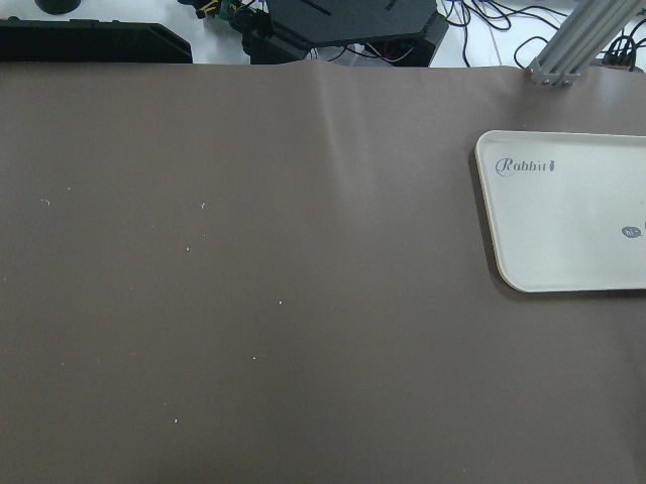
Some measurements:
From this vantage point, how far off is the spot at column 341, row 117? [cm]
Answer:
60.9 centimeters
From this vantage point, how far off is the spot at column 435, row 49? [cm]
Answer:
69.8 centimeters
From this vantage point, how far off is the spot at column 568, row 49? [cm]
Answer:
61.7 centimeters
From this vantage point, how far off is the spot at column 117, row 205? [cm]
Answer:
52.4 centimeters
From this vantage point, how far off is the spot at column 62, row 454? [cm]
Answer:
43.1 centimeters
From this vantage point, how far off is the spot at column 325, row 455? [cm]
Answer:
46.4 centimeters
